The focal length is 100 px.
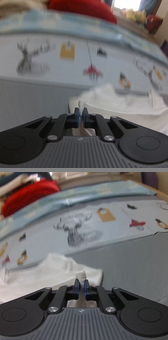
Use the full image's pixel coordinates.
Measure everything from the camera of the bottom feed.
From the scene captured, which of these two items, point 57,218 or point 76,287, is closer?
point 76,287

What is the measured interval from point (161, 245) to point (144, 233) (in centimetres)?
7.7

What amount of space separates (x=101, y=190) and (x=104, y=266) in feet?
2.180

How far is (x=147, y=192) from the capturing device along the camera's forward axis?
20.20 inches

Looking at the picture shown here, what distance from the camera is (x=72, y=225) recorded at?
402 millimetres

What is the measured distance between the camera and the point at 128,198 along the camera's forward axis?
50.9 centimetres

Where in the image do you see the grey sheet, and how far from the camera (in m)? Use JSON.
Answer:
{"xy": [141, 262], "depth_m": 0.226}

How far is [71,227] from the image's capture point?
0.395 m

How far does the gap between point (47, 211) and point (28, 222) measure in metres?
0.155

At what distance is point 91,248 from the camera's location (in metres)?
0.293

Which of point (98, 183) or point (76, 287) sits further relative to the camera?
point (98, 183)

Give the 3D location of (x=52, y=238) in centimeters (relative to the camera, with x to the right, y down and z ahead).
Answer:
(-12.5, -7.0, 37.4)

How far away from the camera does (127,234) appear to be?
299mm

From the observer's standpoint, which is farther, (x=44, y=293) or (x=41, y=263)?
(x=41, y=263)

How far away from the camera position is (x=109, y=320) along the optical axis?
1.80 inches

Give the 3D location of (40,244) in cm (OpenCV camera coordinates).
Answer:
(-18.3, -5.1, 37.5)

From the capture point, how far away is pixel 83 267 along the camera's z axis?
249 millimetres

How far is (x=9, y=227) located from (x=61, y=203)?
48.9 cm
